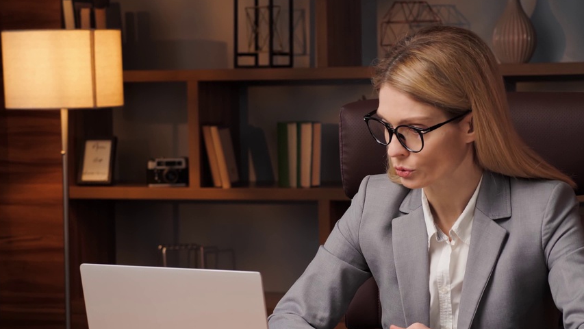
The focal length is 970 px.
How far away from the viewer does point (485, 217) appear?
1.71 meters

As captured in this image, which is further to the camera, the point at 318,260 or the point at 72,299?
the point at 72,299

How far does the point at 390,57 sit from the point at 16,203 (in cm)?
221

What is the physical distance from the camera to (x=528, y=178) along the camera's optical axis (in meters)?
1.75

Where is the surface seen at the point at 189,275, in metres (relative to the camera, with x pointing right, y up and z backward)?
(-0.13, -0.14, -1.22)

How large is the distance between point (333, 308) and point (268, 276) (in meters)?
1.95

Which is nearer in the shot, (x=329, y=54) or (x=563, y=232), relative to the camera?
(x=563, y=232)

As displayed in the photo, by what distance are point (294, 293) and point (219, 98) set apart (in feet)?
6.12

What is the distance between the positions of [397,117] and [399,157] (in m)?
0.07

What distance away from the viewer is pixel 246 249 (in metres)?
3.71

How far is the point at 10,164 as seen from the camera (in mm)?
3577

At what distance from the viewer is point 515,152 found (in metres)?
1.72

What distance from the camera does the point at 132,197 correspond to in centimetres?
346

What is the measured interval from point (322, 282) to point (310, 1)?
1.95m

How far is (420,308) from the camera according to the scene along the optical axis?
5.75 feet

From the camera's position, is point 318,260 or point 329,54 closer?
point 318,260

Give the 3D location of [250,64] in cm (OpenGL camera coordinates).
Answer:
(-15, 36, -354)

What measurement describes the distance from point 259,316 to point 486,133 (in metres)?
0.67

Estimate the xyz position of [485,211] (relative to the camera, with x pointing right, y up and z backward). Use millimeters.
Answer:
(344, -83, -1717)

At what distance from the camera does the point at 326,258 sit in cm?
181

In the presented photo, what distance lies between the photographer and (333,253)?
182 cm
